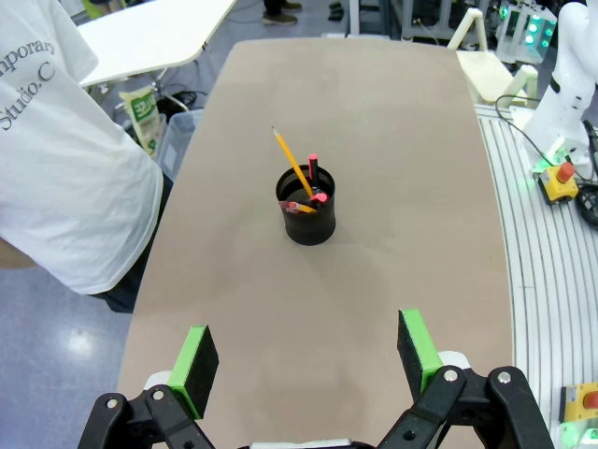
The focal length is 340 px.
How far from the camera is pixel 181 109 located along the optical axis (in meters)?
2.00

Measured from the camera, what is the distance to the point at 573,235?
62.2cm

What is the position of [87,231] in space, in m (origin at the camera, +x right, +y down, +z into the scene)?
(-0.405, 0.000, 0.555)

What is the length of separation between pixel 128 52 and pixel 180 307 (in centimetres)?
91.1

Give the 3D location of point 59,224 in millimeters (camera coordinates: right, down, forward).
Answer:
(-435, -13, 501)

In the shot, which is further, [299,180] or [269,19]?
[269,19]

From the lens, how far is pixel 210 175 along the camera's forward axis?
619 mm

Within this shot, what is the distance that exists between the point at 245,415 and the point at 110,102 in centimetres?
273.0

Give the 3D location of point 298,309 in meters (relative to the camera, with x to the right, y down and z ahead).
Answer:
(-0.004, 0.114, 0.488)

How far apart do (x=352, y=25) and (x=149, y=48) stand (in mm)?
1770

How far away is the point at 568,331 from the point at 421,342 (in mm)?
682

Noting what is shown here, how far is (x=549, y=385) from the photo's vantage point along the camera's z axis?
48.6 cm

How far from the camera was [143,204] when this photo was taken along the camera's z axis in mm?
681

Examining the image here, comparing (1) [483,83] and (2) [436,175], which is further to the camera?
(1) [483,83]

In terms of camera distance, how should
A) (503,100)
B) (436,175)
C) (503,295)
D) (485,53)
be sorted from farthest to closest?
(485,53)
(503,100)
(436,175)
(503,295)

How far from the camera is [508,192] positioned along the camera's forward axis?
692mm

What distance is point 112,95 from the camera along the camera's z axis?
7.754ft

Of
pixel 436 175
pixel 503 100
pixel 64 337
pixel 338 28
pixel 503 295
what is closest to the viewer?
pixel 503 295

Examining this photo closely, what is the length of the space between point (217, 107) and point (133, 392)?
59.8cm

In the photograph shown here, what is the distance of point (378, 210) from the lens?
551 mm

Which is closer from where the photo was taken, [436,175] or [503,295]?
[503,295]

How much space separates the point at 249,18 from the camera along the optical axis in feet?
8.70

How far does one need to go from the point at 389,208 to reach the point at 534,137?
53.0 cm
